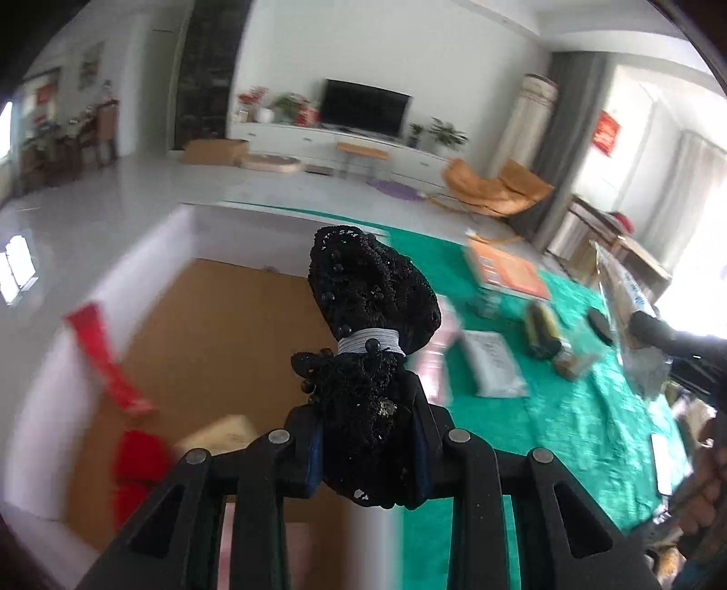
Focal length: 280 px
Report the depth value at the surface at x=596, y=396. Somewhere near 382 mm.
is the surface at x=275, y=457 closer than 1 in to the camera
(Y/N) N
